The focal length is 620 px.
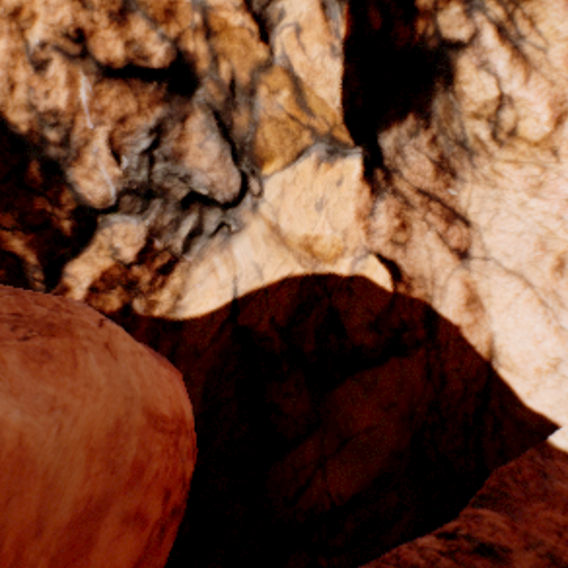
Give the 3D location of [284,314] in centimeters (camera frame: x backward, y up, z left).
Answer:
(-1339, -57, -4)

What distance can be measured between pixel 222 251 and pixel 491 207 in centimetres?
656

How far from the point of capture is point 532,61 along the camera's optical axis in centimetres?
1308

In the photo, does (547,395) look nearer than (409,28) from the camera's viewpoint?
Yes

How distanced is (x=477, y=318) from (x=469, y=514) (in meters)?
4.35

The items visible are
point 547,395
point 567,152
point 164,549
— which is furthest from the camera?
point 567,152

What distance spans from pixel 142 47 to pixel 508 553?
1261 cm

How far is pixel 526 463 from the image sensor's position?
8.61m

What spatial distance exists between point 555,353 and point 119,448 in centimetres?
795

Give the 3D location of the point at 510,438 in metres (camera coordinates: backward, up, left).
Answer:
(-10.53, -2.48, -3.74)

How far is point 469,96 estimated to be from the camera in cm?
1410

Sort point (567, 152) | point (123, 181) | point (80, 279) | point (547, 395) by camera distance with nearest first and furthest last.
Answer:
1. point (547, 395)
2. point (567, 152)
3. point (80, 279)
4. point (123, 181)

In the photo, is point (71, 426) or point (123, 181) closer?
point (71, 426)

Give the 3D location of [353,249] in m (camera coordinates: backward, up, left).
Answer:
(-12.65, 0.75, -1.42)

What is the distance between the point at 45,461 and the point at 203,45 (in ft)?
36.7

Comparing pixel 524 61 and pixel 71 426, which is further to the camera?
pixel 524 61

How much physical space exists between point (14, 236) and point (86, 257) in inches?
67.4

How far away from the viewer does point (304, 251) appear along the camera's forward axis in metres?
13.8

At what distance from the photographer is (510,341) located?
11.2m

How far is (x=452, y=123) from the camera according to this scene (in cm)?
1413

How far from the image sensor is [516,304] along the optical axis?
1147cm

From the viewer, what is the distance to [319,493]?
11041 millimetres

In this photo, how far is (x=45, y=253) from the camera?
15063 millimetres
